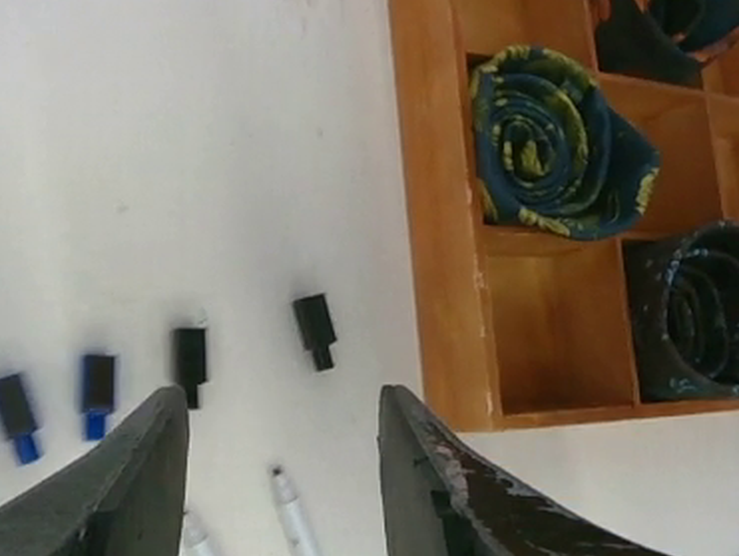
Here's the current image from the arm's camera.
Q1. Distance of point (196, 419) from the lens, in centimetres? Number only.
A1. 31.4

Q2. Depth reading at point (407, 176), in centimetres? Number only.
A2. 39.0

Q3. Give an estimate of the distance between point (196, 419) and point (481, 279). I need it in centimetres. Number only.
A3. 13.5

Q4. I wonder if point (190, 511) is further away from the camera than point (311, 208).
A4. Nope

